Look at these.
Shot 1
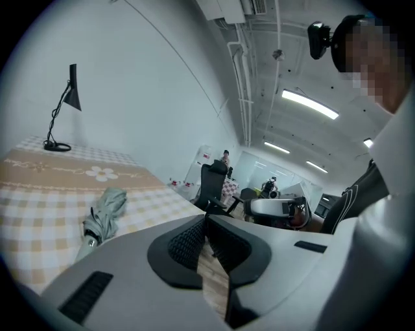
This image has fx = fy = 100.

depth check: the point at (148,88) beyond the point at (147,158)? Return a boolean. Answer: False
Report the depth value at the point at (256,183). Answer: It's roughly 4.82 metres from the lens.
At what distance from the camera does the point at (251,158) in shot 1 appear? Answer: Somewhere near 5.11 metres.
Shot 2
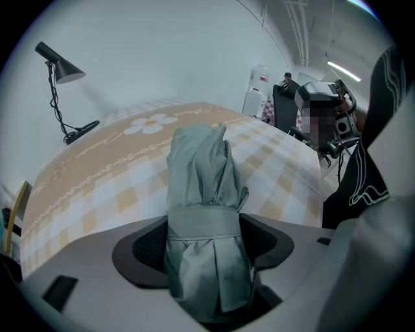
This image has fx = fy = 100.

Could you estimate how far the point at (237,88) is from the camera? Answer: I'd say 1.21 metres.
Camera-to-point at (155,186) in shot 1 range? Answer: About 0.59 metres.
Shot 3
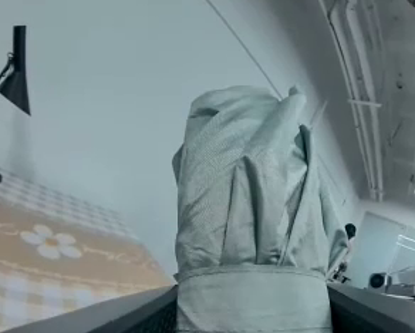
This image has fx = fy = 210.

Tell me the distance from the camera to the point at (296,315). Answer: The depth is 0.07 metres.
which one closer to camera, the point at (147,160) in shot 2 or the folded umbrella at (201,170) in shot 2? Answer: Should be the folded umbrella at (201,170) in shot 2.
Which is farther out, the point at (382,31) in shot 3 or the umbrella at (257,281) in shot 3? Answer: Probably the point at (382,31) in shot 3.
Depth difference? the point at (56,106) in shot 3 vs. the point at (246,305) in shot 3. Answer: 0.86 metres farther.
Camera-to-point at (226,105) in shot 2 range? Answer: Somewhere near 1.27 metres.
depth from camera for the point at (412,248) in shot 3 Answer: Around 3.14 metres.
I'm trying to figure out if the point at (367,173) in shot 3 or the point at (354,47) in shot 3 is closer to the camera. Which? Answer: The point at (354,47) in shot 3, it seems.
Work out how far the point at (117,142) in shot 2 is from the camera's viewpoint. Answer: The depth is 0.21 metres.
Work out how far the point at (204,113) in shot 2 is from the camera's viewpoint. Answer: Looks like 0.38 metres.
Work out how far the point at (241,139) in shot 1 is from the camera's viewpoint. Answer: The depth is 5.03 metres.
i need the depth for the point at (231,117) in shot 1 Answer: 3.01 metres from the camera.
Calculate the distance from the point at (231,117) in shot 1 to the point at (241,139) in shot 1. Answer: Estimated: 2.26 metres.
